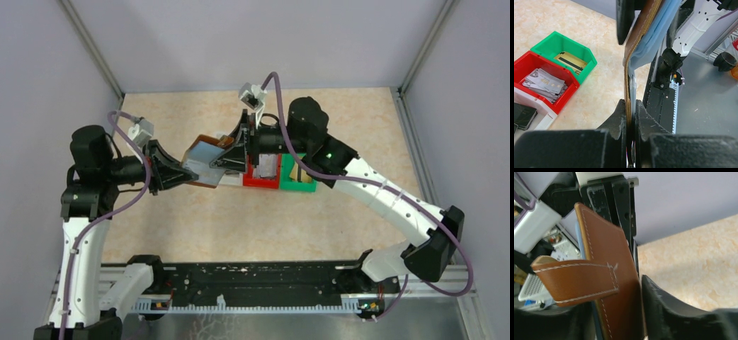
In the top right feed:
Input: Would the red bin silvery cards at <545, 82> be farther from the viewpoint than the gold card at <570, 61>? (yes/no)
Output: no
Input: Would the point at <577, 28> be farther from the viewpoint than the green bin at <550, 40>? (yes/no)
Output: yes
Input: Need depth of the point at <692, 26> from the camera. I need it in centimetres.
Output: 49.4
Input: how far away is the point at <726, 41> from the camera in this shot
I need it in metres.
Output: 1.012
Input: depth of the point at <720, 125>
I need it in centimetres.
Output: 62.1
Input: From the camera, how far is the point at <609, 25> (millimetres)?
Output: 785
